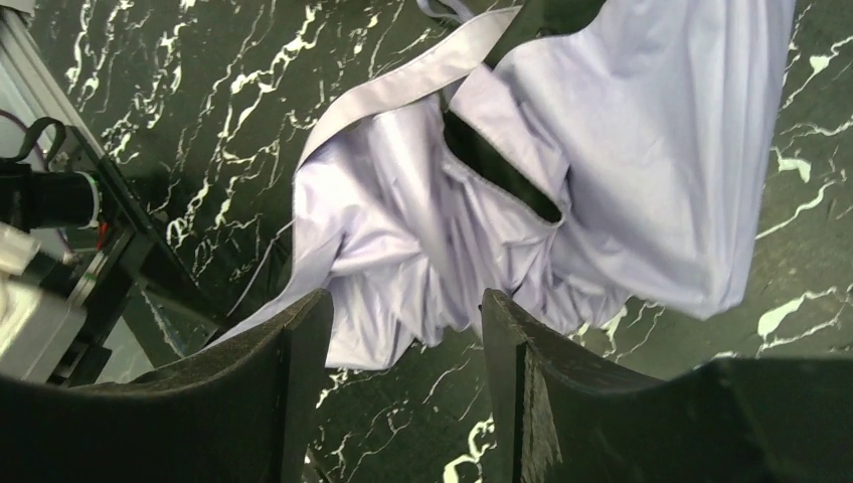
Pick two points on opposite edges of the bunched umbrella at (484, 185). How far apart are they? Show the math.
Real size ≈ 20.2 cm
Endpoints: (293, 185), (763, 185)
Size in pixels = 763 − 293 = 470 px
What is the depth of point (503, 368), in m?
0.108
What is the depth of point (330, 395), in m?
0.369
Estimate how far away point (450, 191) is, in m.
0.217
